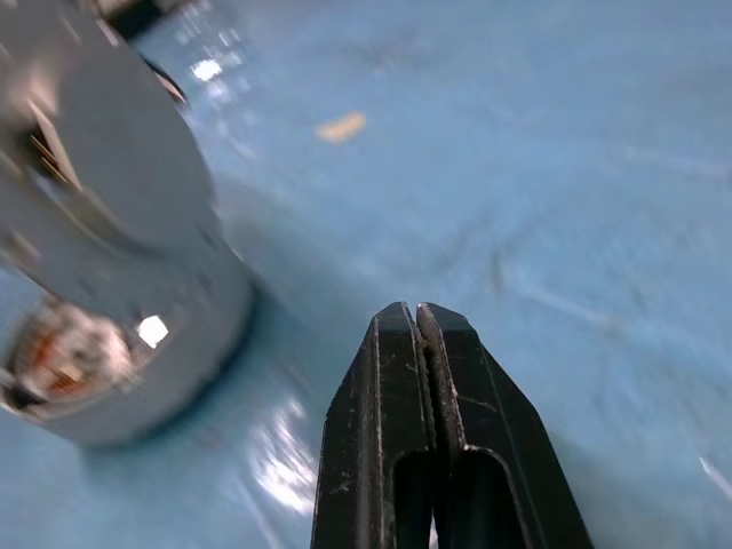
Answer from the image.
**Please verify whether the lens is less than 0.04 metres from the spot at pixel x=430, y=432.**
no

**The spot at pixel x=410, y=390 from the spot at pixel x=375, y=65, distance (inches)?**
11.8 inches

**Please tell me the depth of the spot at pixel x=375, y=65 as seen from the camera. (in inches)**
12.5 inches

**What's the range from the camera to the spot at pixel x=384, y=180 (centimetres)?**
21.8 centimetres

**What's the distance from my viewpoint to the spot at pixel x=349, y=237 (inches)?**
7.8 inches

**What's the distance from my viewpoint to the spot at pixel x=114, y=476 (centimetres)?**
16.1 centimetres

